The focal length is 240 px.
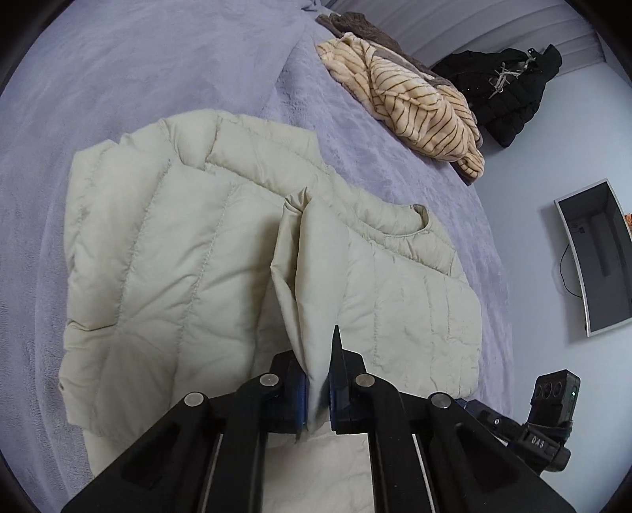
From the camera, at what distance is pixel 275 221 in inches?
5.69

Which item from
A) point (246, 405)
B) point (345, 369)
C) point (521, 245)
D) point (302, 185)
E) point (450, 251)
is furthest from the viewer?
point (521, 245)

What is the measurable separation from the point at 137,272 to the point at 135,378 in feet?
0.177

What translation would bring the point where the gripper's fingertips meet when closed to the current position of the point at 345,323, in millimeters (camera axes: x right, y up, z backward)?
(18, -2, -28)

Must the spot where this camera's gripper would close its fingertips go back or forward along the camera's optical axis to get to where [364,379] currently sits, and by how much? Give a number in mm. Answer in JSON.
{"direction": "back", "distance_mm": 50}

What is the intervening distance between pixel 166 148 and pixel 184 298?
3.57 inches

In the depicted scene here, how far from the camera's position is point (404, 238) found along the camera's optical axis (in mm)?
254

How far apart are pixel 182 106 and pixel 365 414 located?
24.0cm

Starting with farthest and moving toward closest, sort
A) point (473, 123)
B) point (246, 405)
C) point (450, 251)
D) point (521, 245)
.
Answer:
point (521, 245) > point (473, 123) > point (450, 251) > point (246, 405)

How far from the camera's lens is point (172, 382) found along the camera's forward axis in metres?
0.097

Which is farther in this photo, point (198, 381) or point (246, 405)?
point (198, 381)

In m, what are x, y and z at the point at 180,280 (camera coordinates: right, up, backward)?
(-0.073, -0.007, -0.114)

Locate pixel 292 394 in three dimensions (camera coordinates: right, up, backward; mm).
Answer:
(-9, -44, -77)

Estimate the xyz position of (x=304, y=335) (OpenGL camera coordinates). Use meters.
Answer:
(-0.006, -0.028, -0.098)

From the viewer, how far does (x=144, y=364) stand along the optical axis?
9.2 centimetres

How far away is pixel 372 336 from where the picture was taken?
172 mm

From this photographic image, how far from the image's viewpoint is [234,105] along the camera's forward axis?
6.97 inches

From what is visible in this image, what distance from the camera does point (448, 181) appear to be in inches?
18.84

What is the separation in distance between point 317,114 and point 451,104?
0.467 metres

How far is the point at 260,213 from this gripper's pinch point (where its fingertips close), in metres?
0.076

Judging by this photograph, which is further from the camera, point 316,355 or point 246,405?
point 316,355

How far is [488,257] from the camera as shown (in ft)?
1.489

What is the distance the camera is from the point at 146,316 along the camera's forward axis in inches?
3.90

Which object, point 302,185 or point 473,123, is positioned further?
point 473,123

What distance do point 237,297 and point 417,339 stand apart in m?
0.170

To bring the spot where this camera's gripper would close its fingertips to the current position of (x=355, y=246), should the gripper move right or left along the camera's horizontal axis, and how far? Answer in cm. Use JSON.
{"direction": "right", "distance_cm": 2.9}

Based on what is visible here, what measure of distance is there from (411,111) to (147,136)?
0.423m
